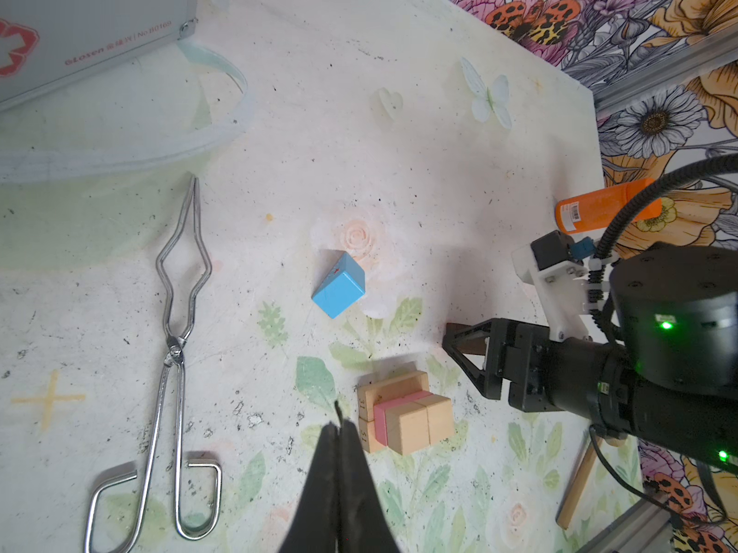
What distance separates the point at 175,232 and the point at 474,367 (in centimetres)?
27.8

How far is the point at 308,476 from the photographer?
0.073 metres

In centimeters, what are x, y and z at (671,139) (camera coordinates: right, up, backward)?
(56.4, 24.1, -63.3)

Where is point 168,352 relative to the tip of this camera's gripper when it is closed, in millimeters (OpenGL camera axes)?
(-126, 0, -105)

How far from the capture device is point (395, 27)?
36.0 cm

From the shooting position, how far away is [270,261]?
0.252m

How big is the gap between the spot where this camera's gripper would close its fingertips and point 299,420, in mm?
179

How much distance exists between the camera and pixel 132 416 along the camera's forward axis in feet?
0.628

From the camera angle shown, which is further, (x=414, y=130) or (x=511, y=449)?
(x=511, y=449)

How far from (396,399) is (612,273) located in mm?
185

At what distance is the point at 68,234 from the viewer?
7.04 inches

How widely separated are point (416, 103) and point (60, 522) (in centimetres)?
44.7

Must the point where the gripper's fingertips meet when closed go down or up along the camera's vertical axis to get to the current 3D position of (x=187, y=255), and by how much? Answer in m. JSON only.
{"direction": "up", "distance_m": 0.062}

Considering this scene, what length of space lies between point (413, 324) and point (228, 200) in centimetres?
21.2

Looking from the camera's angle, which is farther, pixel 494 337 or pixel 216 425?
pixel 494 337

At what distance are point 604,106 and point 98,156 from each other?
88.7 cm

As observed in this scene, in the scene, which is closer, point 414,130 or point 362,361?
point 362,361

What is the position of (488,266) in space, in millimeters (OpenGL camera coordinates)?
(150, 13, -413)

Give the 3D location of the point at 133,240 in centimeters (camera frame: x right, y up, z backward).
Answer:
(-16.2, 2.3, -19.9)

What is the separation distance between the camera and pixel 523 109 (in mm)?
500

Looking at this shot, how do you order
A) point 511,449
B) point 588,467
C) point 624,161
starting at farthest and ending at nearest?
point 624,161 > point 588,467 > point 511,449

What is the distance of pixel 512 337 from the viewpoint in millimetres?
281

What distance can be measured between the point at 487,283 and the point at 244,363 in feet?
1.001

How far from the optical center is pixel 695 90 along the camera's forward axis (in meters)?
0.606

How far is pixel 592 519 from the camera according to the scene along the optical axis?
0.491 meters

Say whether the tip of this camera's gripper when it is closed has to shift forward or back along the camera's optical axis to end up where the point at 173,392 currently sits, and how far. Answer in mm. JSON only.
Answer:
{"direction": "forward", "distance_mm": 110}

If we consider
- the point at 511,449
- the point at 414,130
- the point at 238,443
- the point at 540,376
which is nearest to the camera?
the point at 238,443
